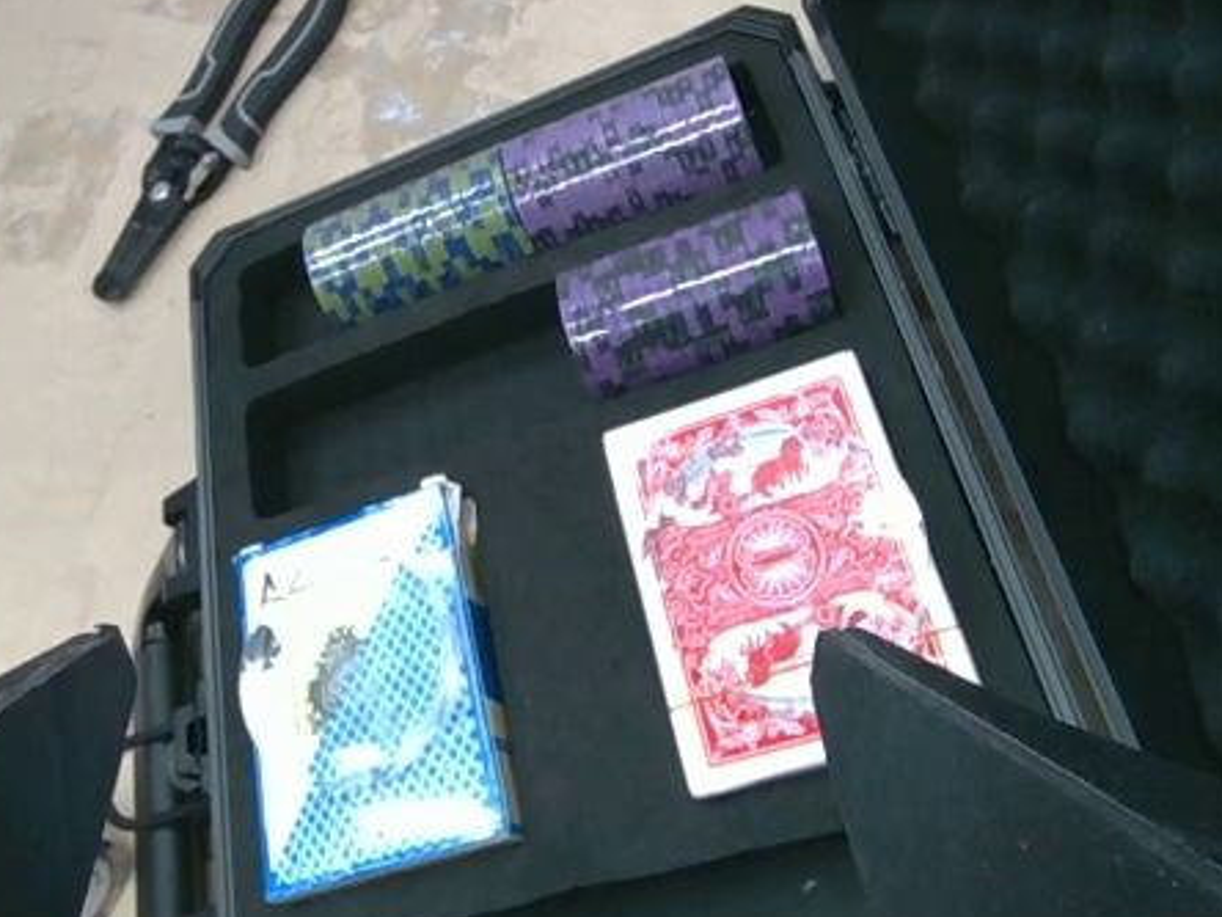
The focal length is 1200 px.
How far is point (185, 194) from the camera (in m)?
0.486
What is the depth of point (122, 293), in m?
0.484
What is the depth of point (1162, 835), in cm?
7.5
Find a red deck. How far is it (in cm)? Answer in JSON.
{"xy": [774, 560], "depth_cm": 27.0}
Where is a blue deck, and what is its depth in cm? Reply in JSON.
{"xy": [370, 692], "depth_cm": 29.1}
